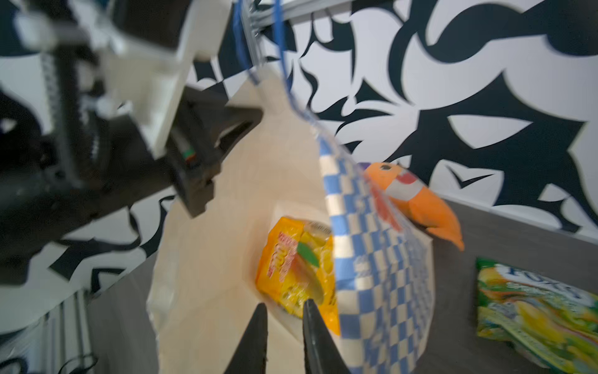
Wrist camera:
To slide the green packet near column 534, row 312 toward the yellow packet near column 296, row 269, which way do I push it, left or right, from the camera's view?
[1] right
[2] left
2
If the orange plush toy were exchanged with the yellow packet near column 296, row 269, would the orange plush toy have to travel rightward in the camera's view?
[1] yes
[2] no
2
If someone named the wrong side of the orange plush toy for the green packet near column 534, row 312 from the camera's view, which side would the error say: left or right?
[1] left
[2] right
1
